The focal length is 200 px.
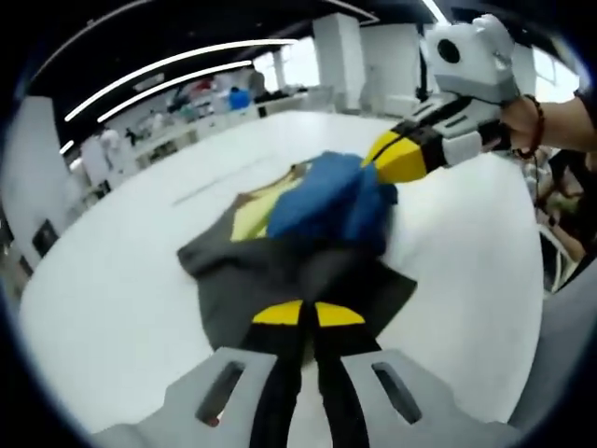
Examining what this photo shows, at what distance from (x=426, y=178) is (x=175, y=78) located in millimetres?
6541

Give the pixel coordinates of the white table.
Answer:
[103,280]

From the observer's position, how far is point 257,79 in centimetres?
372.8

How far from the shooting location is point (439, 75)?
11.8cm

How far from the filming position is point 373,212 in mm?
137

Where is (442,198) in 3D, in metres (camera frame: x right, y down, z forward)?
(0.206, -0.031, 0.247)

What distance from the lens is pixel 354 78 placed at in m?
3.25

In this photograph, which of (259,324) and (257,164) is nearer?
(259,324)

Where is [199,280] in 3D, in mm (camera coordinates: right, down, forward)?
(-105, 61, 169)

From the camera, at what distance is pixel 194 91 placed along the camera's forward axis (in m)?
4.18

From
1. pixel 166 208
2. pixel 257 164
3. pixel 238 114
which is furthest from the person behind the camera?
pixel 238 114

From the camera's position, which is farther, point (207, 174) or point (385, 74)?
point (385, 74)

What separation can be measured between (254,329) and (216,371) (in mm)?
33

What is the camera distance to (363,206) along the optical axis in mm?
139

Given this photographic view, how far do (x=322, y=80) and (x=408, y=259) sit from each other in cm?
476.3

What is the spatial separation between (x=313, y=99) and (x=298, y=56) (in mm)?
3273

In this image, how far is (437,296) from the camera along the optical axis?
14.0 centimetres

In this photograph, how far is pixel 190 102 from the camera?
423.8 centimetres
